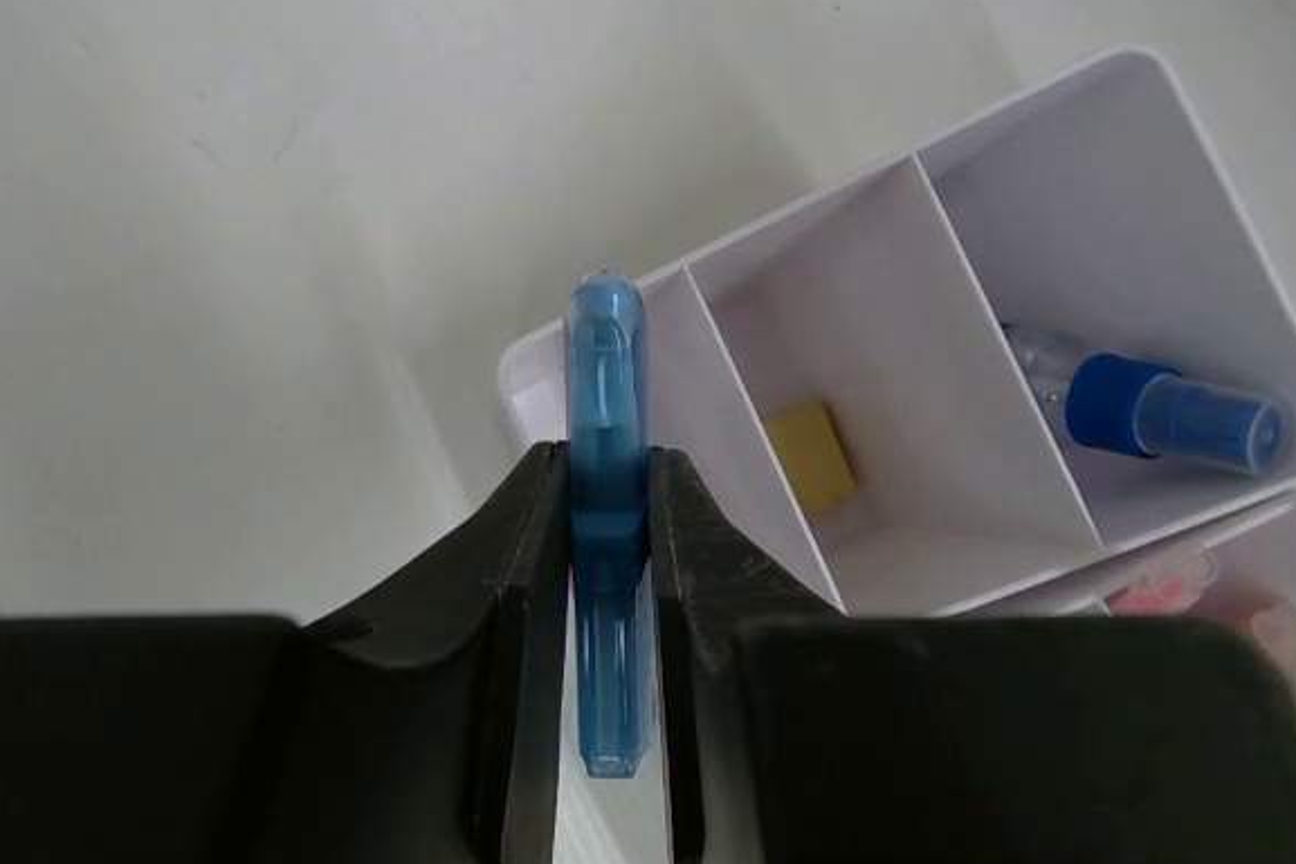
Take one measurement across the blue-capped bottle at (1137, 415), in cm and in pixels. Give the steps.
Physical span ≈ 2.2 cm
Edge pixels: (1126, 453), (1154, 361)
Apparent span = √((1154 − 1126)² + (453 − 361)²) = 96 px
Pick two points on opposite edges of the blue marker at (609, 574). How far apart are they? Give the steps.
Physical span ≈ 8.1 cm
Edge pixels: (604, 272), (614, 777)
Apparent span = √((614 − 604)² + (777 − 272)²) = 505 px
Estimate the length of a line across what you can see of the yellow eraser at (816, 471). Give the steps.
Physical span ≈ 3.3 cm
Edge pixels: (791, 408), (831, 506)
Apparent span = √((831 − 791)² + (506 − 408)²) = 106 px
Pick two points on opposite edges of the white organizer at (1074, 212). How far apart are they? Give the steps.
Physical span ≈ 9.5 cm
Edge pixels: (874, 167), (1067, 570)
Apparent span = √((1067 − 874)² + (570 − 167)²) = 447 px
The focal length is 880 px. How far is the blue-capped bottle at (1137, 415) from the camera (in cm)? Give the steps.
Depth = focal length × physical span ÷ apparent span = 880 × 2.2 ÷ 96 = 20.2 cm
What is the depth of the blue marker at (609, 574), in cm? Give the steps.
Depth = focal length × physical span ÷ apparent span = 880 × 8.1 ÷ 505 = 14.1 cm
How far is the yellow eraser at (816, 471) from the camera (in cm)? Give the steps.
Depth = focal length × physical span ÷ apparent span = 880 × 3.3 ÷ 106 = 27.4 cm
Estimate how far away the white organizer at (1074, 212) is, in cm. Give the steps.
Depth = focal length × physical span ÷ apparent span = 880 × 9.5 ÷ 447 = 18.7 cm
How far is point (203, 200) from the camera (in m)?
0.271
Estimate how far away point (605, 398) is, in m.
0.140
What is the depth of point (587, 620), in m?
0.136
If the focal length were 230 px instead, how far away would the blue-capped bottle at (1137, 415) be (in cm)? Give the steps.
Depth = focal length × physical span ÷ apparent span = 230 × 2.2 ÷ 96 = 5.3 cm
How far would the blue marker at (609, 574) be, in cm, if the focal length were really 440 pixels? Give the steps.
Depth = focal length × physical span ÷ apparent span = 440 × 8.1 ÷ 505 = 7.1 cm
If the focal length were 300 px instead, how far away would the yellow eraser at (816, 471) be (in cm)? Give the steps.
Depth = focal length × physical span ÷ apparent span = 300 × 3.3 ÷ 106 = 9.3 cm
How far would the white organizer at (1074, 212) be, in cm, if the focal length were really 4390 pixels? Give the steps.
Depth = focal length × physical span ÷ apparent span = 4390 × 9.5 ÷ 447 = 93.3 cm
